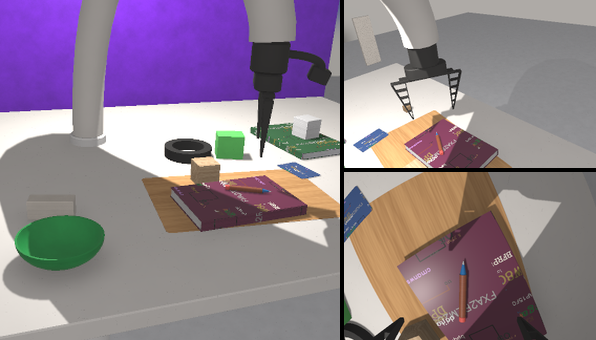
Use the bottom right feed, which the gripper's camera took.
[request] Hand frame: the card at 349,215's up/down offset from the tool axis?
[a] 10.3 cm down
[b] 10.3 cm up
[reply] b
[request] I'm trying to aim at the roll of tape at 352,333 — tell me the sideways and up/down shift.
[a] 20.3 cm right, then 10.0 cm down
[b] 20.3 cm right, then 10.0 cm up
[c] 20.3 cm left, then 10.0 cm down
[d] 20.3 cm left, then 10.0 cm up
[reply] c
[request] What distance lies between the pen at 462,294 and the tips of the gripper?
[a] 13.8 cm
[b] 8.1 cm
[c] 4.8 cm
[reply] b
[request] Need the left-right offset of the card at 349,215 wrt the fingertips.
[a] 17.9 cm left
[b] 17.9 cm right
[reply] a
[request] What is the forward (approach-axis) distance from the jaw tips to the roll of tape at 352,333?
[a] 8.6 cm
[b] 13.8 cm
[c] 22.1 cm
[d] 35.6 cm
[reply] a
